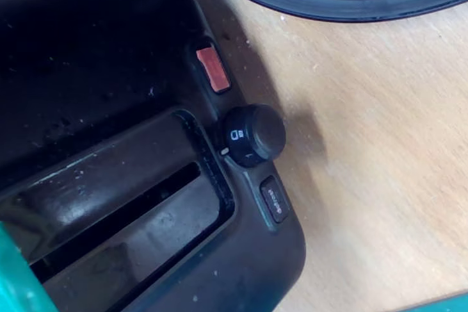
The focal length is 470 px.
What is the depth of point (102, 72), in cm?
23.9
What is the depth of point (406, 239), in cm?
33.2
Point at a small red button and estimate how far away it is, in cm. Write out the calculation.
Location: (212, 68)
Endpoints: (203, 48), (224, 90)
Span in pixels = √((224 − 203)² + (90 − 48)²) = 47 px
Actual span ≈ 2.8 cm
Depth = focal length × actual span ÷ span in pixels = 470 × 2.8 ÷ 47 = 28.0 cm
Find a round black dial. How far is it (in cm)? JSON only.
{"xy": [253, 135], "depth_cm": 28.2}
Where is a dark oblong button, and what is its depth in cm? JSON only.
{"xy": [274, 200], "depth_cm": 31.5}
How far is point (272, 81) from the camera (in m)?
0.333
